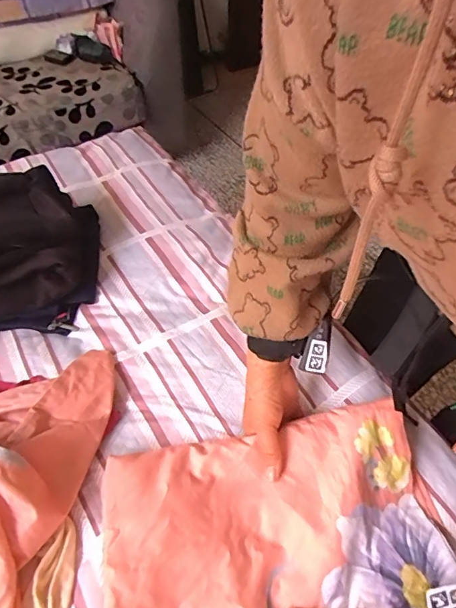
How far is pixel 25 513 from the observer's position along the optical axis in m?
0.456

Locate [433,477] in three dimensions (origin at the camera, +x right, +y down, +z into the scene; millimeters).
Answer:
(238, 200, 541)

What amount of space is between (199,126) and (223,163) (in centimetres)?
18.8

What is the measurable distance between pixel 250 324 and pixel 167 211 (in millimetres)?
417

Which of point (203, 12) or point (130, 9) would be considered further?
point (203, 12)

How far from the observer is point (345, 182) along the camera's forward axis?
32.3 cm

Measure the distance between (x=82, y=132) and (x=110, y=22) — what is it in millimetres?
414

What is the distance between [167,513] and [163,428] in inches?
4.74

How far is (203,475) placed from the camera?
51.3 cm

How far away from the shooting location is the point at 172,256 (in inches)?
29.71

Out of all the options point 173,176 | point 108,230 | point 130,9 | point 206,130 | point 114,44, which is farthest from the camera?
point 206,130

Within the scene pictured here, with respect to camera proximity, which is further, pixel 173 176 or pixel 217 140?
pixel 217 140

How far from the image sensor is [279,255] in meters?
0.435

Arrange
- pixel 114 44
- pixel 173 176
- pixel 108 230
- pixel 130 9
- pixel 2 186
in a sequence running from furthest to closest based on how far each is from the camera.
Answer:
pixel 114 44
pixel 130 9
pixel 173 176
pixel 108 230
pixel 2 186

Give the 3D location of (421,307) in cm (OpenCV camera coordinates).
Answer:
(20.0, 0.2, 47.5)

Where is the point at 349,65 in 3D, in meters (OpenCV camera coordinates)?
(0.064, -0.127, 0.237)

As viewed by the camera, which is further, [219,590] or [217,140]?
[217,140]

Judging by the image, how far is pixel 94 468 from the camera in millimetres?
539

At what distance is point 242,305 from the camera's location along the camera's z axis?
1.594 ft

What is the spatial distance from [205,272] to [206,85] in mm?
1678

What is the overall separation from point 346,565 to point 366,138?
0.398 m

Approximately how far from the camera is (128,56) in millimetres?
1489

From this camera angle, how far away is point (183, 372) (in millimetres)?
625
